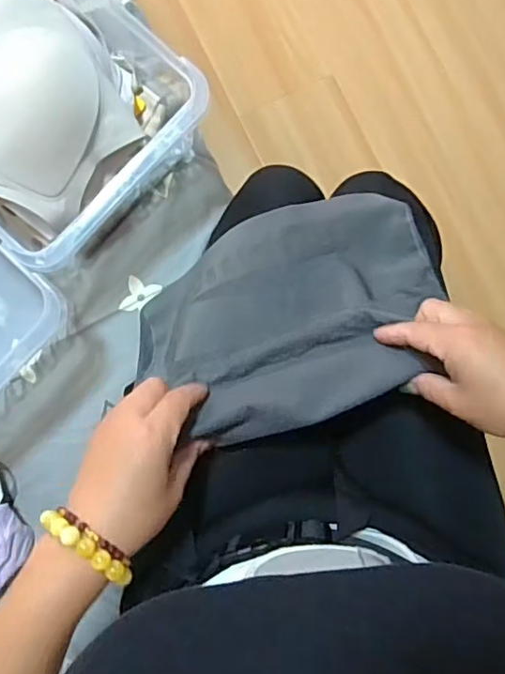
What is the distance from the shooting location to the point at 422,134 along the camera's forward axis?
3.620ft

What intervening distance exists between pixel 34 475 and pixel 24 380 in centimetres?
9.8

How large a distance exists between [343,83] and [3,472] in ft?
2.974

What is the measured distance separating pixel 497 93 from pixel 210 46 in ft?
1.837

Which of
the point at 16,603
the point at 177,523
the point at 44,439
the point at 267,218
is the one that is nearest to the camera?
the point at 16,603

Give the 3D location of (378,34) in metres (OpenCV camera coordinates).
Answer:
(0.244, -0.586, 1.118)

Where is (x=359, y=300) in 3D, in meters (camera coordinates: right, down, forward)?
(0.098, -0.033, 0.535)

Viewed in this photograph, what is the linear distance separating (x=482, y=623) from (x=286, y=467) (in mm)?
293

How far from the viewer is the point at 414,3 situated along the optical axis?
3.710ft

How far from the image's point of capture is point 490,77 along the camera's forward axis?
1.119 meters

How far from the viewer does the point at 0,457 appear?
0.599 m

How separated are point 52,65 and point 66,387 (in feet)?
1.008

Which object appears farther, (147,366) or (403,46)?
(403,46)

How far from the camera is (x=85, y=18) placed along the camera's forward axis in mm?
570

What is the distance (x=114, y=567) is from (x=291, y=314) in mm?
254

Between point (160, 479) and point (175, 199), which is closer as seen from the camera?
point (160, 479)

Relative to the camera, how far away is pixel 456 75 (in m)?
1.115

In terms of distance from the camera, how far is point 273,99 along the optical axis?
1096 millimetres

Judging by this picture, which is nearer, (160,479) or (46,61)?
(160,479)

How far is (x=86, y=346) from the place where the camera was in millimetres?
604

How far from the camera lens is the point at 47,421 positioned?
0.603 m

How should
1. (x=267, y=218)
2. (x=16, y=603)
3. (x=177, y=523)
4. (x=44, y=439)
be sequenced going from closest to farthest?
(x=16, y=603) < (x=177, y=523) < (x=267, y=218) < (x=44, y=439)

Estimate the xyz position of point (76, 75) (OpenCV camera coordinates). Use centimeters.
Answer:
(-15.5, -23.0, 50.5)
